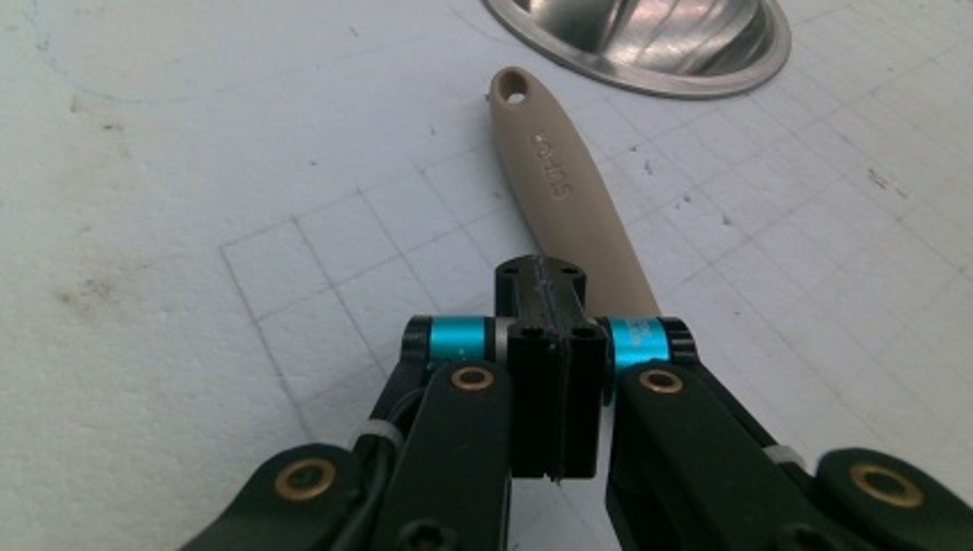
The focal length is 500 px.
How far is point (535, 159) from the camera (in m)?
0.147
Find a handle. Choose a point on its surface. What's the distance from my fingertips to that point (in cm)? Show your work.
Where the fingertips would meet: at (529, 308), depth ~ 11.4 cm
Handle: at (545, 157), depth ~ 14.5 cm
Forward = object depth - fingertip depth = 14.5 - 11.4 = 3.1 cm
Right of the fingertips ~ 0.7 cm
Down from the fingertips ~ -4.2 cm
Distance = sqrt(forward**2 + right**2 + down**2) = sqrt(3.1**2 + 0.7**2 + (-4.2)**2) = 5.3 cm
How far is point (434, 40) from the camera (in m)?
0.187
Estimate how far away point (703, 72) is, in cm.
19.6
